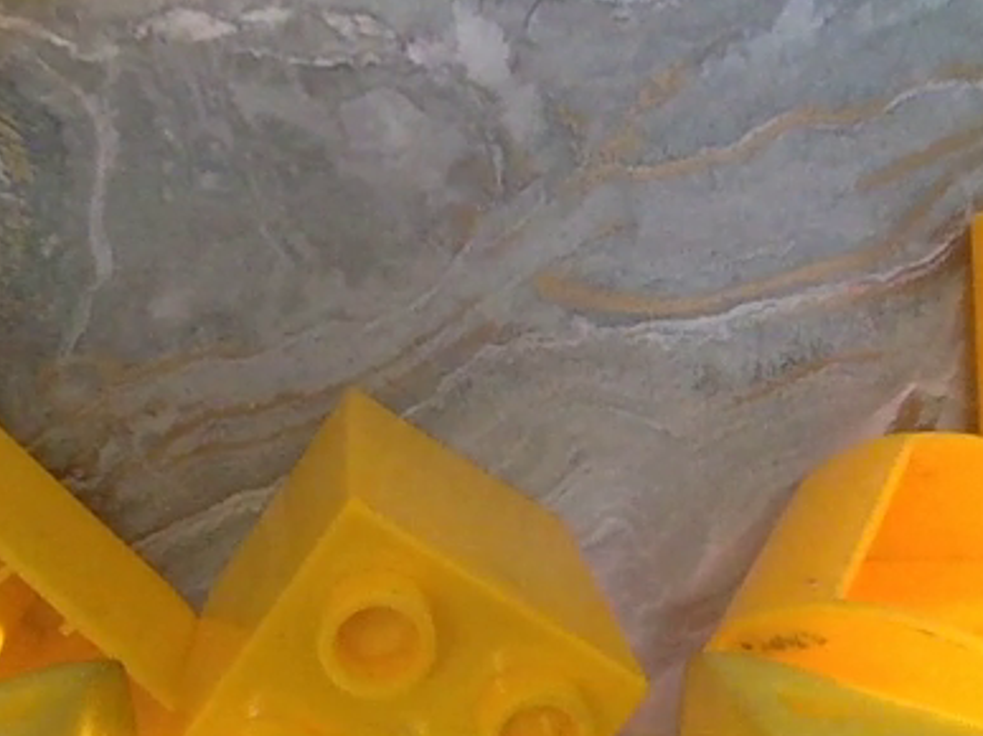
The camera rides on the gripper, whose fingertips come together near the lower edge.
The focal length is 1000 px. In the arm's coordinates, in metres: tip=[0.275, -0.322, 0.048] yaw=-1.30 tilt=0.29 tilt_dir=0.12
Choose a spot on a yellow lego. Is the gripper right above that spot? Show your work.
Yellow lego: pixel (412, 668)
Going straight down, the gripper lands at: (402, 713)
Gap right in the picture ≈ 0.000 m
Gap up in the picture ≈ 0.009 m
Picture right, in the arm's axes = (cos(yaw), sin(yaw)) = (cos(-1.30), sin(-1.30)) = (0.267, -0.964)
Picture up, in the arm's axes = (-sin(yaw), cos(yaw)) = (0.964, 0.267)
Move = gap right × picture right + gap up × picture up = 0.000 × (0.267, -0.964) + 0.009 × (0.964, 0.267) = (0.009, 0.002) m
New position = tip + move = (0.275, -0.322) + (0.009, 0.002) = (0.284, -0.320) m
Length of the move = √(0.009² + 0.002²) = 0.009 m
Lined up (within 0.02 m)? 0.009 < 0.02, so yes
